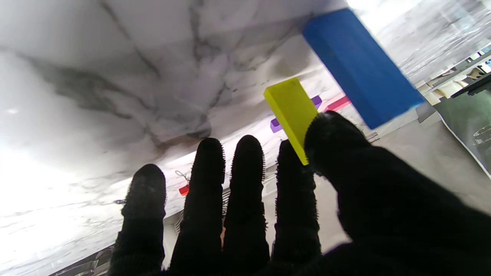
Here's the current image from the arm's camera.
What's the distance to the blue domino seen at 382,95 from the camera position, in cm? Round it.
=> 7
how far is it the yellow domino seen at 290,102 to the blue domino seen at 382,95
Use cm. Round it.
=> 5
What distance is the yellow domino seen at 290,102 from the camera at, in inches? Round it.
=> 4
